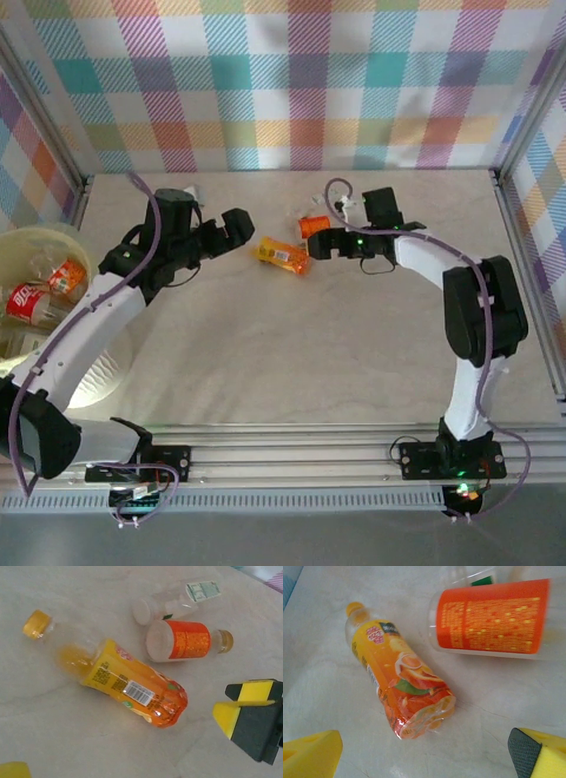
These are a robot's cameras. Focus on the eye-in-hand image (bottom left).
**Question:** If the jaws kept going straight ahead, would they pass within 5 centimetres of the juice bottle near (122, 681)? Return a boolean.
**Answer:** false

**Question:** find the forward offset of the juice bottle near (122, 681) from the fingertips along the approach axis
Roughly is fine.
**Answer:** about 8 inches

